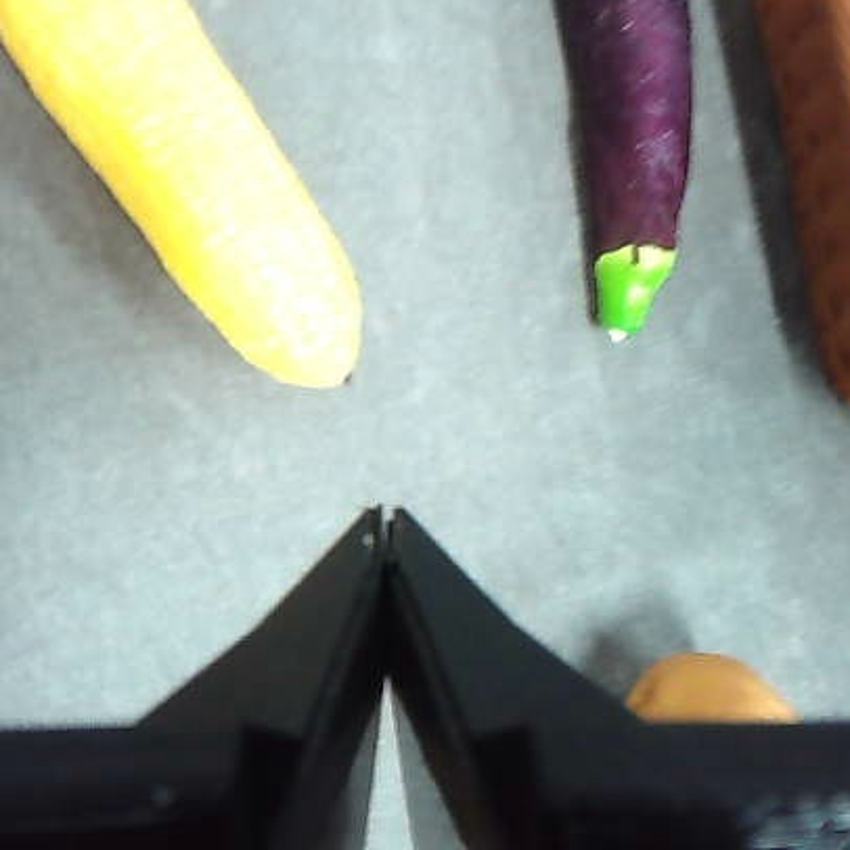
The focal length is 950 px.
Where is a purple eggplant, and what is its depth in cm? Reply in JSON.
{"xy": [620, 55], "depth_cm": 31.5}
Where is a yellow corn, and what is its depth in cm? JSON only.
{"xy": [170, 139], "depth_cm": 22.7}
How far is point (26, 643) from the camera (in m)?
0.22
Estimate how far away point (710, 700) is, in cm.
26.9
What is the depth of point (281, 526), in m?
0.26
